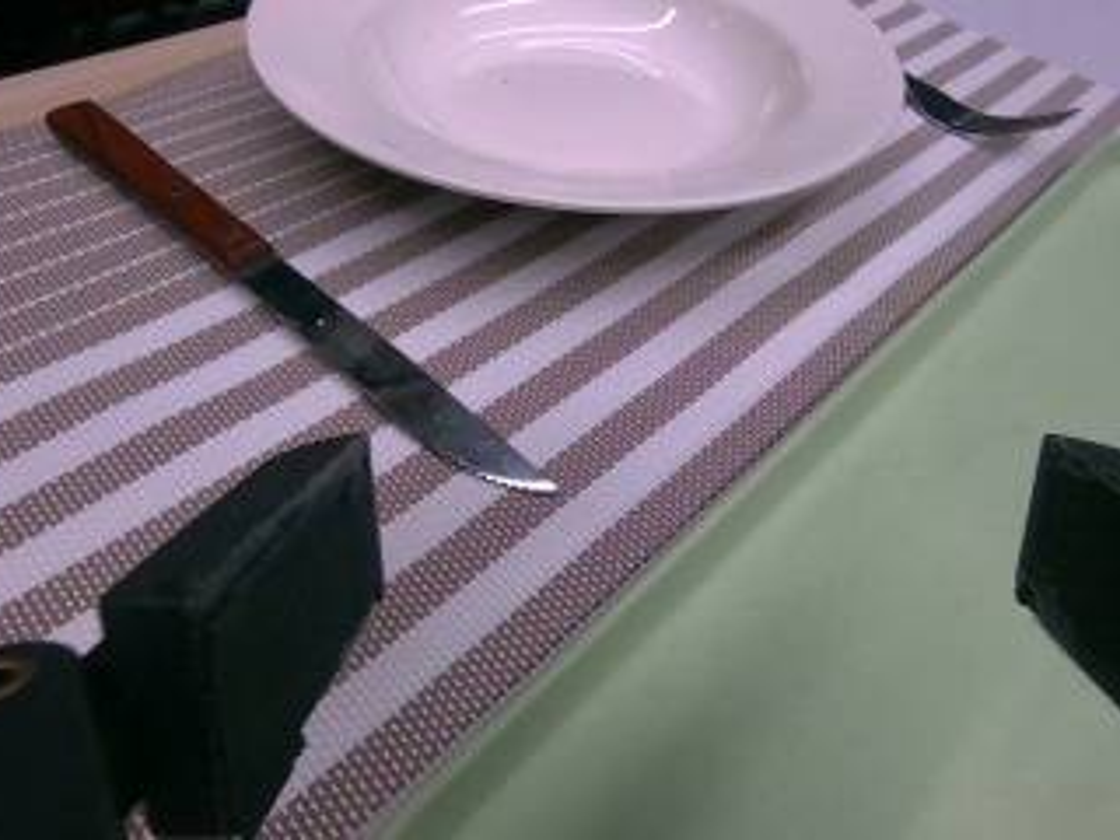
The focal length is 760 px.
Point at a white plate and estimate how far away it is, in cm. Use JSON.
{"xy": [614, 106], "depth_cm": 27.1}
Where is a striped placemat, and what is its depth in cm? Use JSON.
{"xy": [642, 337], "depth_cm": 20.8}
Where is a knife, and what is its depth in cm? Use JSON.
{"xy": [404, 393], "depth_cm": 18.4}
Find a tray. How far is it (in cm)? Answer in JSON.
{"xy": [817, 691], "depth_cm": 14.6}
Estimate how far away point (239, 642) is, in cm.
6.1
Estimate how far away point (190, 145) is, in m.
0.243
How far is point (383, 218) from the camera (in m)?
0.229
